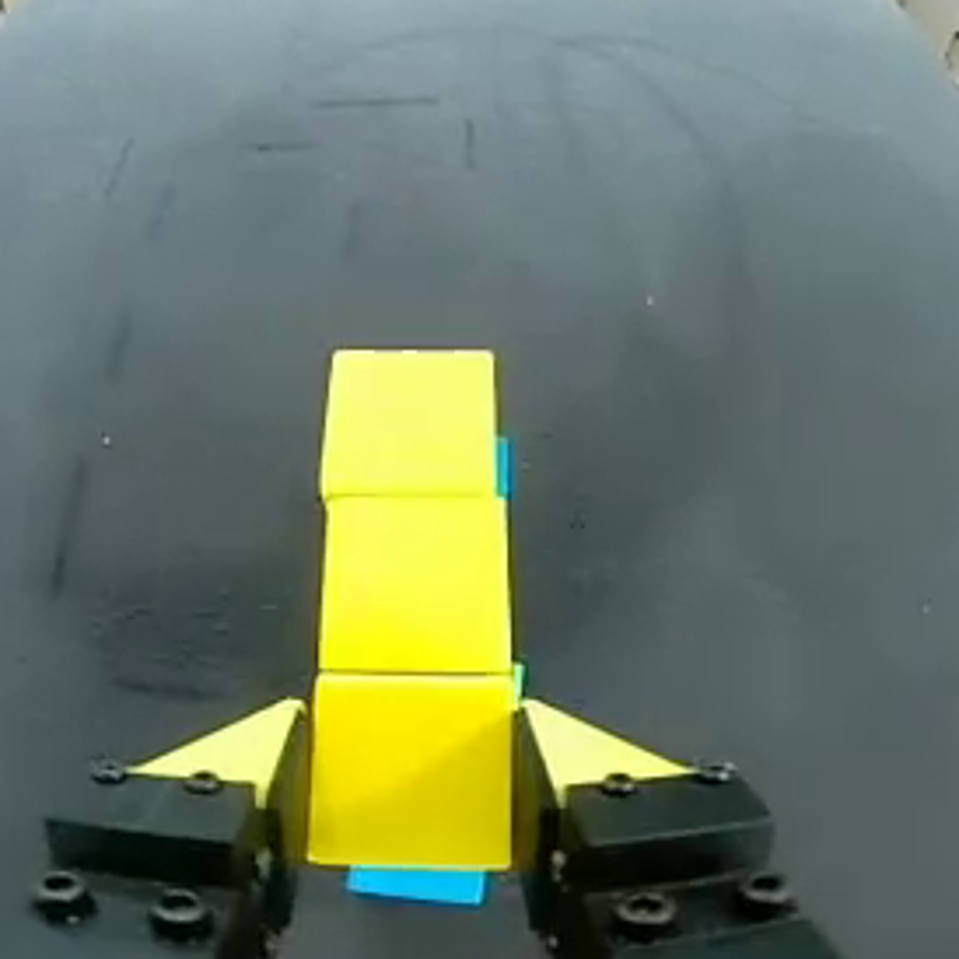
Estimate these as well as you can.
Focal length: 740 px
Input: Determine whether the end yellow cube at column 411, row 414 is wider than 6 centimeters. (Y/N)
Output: N
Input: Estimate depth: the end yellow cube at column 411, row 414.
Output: 132 millimeters
